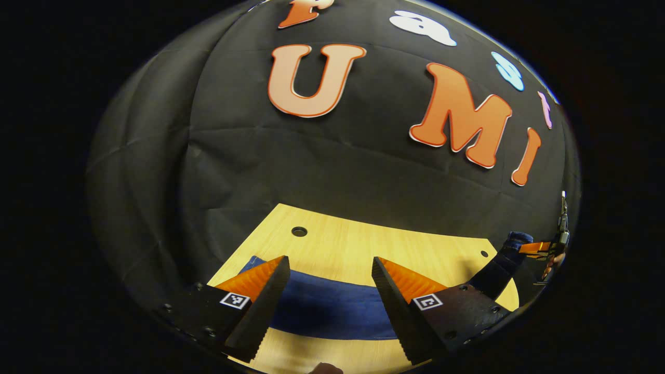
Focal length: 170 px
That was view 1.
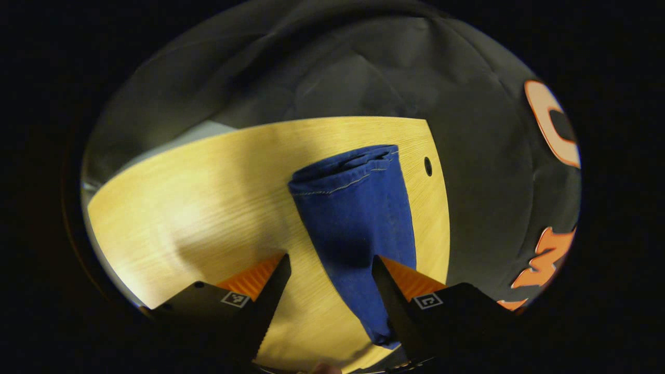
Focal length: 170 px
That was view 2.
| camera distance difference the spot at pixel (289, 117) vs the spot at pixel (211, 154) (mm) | 429 |
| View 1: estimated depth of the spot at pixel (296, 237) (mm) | 514 |
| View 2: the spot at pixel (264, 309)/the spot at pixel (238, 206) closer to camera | spot at pixel (264, 309) |
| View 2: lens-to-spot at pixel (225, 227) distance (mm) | 110 |
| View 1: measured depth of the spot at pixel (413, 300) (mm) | 67 |
